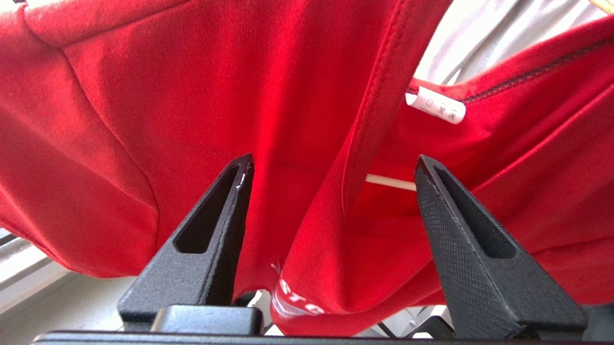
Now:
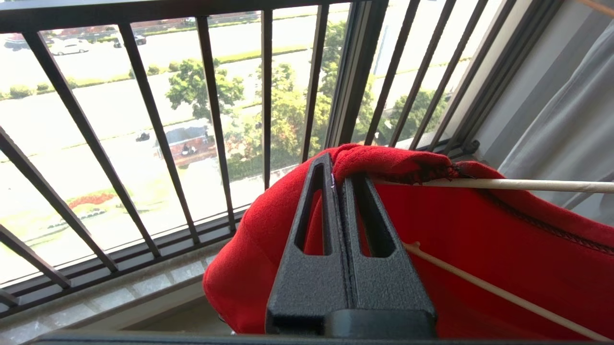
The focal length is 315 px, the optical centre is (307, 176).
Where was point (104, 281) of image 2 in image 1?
out of view
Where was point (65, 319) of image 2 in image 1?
out of view
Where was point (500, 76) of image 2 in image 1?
out of view
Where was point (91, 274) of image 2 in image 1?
out of view
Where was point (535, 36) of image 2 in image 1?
out of view
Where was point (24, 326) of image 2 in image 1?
out of view
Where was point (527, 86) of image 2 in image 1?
out of view
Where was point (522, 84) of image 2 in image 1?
out of view
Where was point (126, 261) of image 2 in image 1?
out of view
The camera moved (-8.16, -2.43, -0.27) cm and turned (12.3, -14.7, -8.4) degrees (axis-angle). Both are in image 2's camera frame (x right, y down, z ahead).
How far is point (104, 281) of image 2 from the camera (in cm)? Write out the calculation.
In image 1: out of view, so can't triangulate
Depth ≈ 99.6 cm
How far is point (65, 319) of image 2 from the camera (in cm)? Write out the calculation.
In image 1: out of view, so can't triangulate
Depth ≈ 95.2 cm
